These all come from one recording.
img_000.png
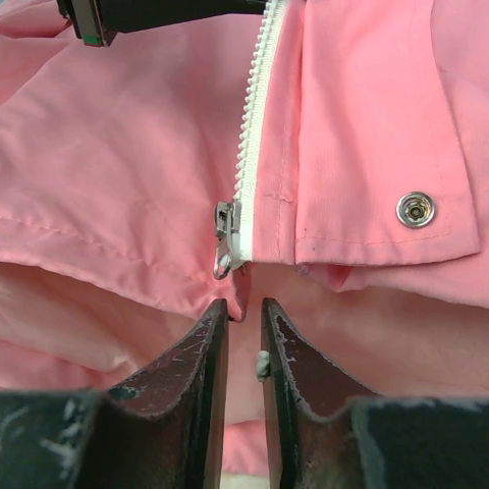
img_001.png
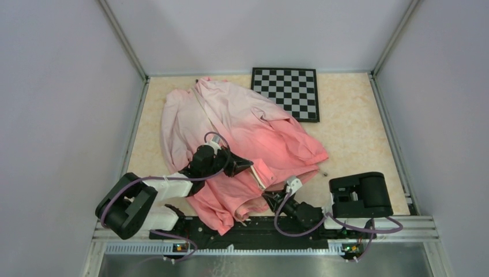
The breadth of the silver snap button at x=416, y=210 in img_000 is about 1.0 cm.
